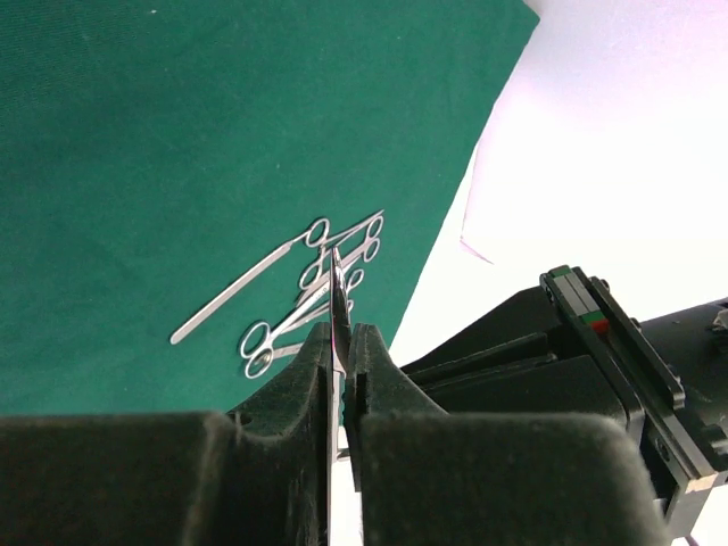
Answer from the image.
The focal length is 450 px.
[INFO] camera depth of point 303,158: 29 cm
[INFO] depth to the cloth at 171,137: 19 cm
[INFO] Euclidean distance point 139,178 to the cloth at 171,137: 2 cm
